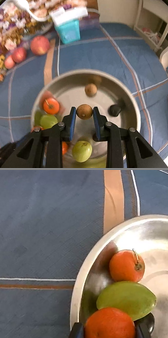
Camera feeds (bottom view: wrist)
Of pixel (115, 184) and the round orange @ (109, 334), the shallower in depth is the round orange @ (109, 334).
Of pixel (137, 315) and pixel (5, 217), the shallower in depth is pixel (137, 315).
Of pixel (153, 206) and pixel (102, 264), the shallower in depth is pixel (102, 264).
